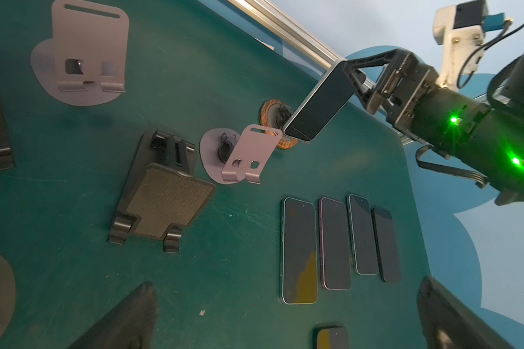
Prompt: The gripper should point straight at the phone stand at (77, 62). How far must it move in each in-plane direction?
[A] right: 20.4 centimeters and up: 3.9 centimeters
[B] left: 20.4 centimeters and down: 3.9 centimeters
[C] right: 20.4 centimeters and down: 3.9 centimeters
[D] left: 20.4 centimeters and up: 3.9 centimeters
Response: D

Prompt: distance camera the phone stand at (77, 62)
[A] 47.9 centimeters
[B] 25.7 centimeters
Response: B

